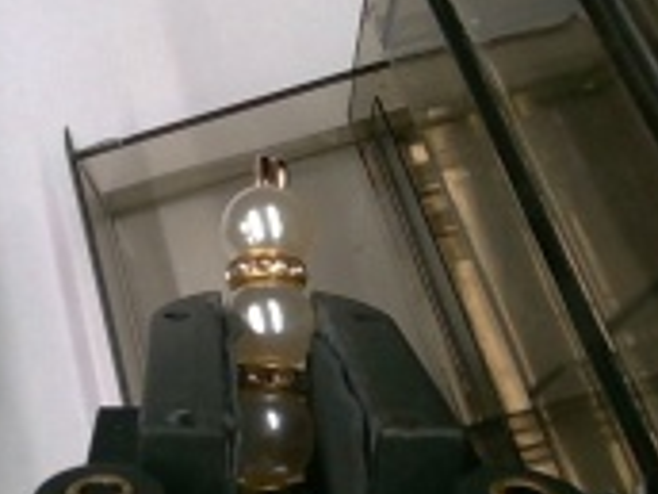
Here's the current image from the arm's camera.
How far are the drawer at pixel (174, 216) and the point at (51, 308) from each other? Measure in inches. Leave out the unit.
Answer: 1.4
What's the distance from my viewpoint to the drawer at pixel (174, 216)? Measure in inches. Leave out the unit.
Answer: 7.7
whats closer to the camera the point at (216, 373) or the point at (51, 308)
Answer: point at (216, 373)
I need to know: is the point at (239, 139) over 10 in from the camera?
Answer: No.
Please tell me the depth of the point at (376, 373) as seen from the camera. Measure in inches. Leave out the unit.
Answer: 3.2
